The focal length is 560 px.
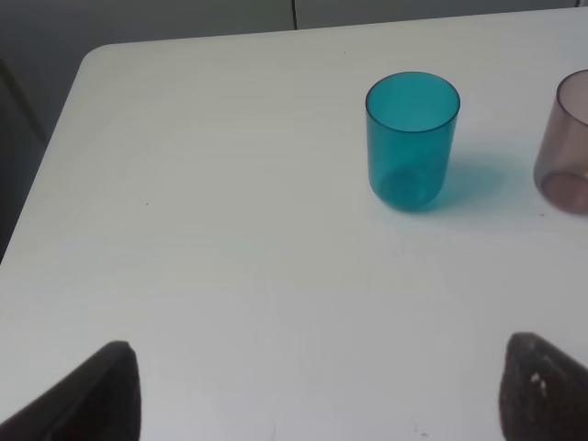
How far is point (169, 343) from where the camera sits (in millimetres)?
419

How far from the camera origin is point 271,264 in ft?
1.495

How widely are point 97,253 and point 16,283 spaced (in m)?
0.068

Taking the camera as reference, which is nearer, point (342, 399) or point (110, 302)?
point (342, 399)

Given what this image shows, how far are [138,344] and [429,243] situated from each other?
24.2cm

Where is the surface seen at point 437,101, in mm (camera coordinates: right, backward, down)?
(115, -445, -92)

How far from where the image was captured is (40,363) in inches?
16.53

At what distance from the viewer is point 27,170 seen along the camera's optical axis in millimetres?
1094

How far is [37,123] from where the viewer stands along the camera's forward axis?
1.021 metres

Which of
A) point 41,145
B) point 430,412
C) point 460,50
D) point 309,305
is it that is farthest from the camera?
point 41,145

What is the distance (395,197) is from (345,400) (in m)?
0.172

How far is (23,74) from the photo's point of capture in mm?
920

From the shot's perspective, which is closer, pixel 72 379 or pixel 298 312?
pixel 72 379

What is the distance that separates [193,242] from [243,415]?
15.9 centimetres

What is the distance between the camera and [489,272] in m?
0.433

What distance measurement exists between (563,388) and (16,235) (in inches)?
19.85

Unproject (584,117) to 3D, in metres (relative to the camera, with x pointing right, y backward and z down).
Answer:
(0.234, -0.453, -0.080)

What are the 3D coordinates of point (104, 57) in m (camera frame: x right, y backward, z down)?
(-0.229, -0.683, -0.194)

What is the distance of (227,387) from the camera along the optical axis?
0.394m

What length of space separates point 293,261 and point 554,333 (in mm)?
198

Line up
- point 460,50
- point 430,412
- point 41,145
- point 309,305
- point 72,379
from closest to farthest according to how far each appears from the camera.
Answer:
point 72,379 → point 430,412 → point 309,305 → point 460,50 → point 41,145

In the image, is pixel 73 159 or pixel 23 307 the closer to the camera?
pixel 23 307

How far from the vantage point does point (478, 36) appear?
2.066 feet
